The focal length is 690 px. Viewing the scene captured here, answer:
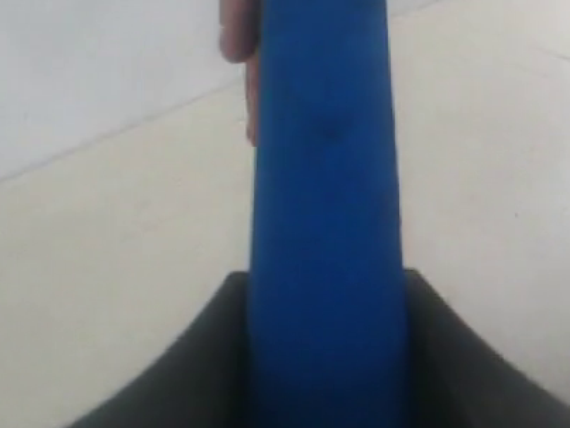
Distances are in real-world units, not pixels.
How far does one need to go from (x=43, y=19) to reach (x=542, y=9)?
0.648m

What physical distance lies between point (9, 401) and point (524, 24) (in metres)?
0.741

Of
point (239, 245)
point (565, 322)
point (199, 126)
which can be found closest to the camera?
point (565, 322)

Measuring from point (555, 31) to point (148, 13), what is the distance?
511 mm

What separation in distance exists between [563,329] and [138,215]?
1.211ft

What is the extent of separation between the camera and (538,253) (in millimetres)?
558

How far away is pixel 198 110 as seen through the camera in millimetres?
793

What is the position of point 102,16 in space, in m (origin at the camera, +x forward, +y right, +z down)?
(0.655, -0.172, -0.187)

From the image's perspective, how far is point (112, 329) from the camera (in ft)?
1.721

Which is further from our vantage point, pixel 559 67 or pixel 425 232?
pixel 559 67

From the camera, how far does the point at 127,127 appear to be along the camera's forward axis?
734 millimetres

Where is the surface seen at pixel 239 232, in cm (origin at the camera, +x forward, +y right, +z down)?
(61.7, -4.0, 1.6)

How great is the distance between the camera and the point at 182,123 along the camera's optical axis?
776mm

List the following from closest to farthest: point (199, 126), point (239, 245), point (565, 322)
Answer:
point (565, 322)
point (239, 245)
point (199, 126)

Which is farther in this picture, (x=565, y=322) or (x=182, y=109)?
(x=182, y=109)

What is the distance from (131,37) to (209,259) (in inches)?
9.78

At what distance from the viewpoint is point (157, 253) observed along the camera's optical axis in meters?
0.596

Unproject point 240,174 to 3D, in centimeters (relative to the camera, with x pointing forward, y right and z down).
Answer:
(69.1, -4.4, -3.9)

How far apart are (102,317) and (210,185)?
0.186 meters

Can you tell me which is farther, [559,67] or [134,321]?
[559,67]

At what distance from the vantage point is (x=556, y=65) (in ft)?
2.592

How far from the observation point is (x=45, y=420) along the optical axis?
1.519 ft

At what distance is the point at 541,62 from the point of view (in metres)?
0.803
